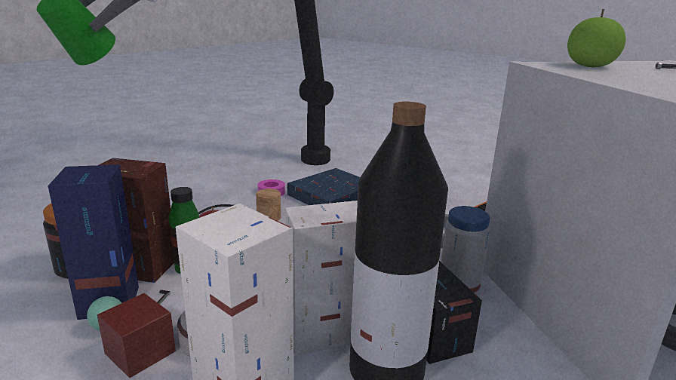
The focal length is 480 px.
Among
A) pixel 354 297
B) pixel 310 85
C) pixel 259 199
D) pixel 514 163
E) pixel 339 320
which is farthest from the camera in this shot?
pixel 310 85

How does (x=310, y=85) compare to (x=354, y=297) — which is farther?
(x=310, y=85)

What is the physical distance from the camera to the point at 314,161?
47.01 inches

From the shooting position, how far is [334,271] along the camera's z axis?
1.798ft

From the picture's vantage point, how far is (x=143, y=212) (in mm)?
665

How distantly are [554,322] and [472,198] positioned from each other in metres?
0.453

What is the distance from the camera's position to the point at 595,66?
624 mm

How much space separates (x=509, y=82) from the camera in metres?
0.664

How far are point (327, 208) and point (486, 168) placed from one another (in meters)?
0.766

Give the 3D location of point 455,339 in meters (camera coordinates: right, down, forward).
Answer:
(0.139, 0.178, 0.570)

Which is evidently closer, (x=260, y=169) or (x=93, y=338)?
(x=93, y=338)

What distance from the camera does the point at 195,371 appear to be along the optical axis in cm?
49.6

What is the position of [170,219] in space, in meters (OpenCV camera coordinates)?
(-0.246, 0.044, 0.704)

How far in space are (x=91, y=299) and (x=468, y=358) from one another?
48.1cm

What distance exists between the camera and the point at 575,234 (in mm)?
561

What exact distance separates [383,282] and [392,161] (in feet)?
0.395

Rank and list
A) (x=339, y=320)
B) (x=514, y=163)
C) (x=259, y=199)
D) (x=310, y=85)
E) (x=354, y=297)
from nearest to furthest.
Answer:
1. (x=354, y=297)
2. (x=339, y=320)
3. (x=514, y=163)
4. (x=259, y=199)
5. (x=310, y=85)

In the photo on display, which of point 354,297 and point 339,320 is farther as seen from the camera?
point 339,320

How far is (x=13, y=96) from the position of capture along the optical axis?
5.921 ft

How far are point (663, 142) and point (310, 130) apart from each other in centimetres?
83.4

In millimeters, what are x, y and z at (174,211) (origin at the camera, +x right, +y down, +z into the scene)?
(-237, 31, 698)

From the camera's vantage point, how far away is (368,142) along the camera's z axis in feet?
4.568

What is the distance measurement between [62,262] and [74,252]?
5.12 inches
